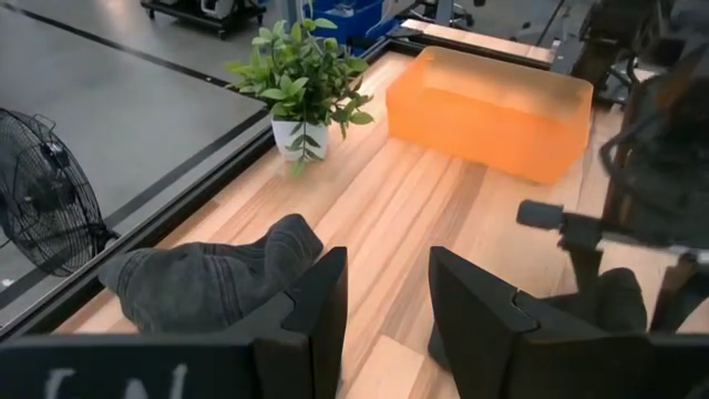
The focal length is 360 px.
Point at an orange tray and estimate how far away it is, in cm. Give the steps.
Location: (499, 112)
Edges: (389, 88), (588, 138)
Size in pixels = √((588 - 389)² + (138 - 88)²) = 205 px
Real size ≈ 24.5 cm
Depth = focal length × real size / size in pixels = 360 × 24.5 / 205 = 43.0 cm
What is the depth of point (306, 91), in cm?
40.7
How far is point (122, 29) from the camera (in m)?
2.92
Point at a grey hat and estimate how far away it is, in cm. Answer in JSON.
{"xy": [191, 287], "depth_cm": 27.8}
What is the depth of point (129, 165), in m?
1.78
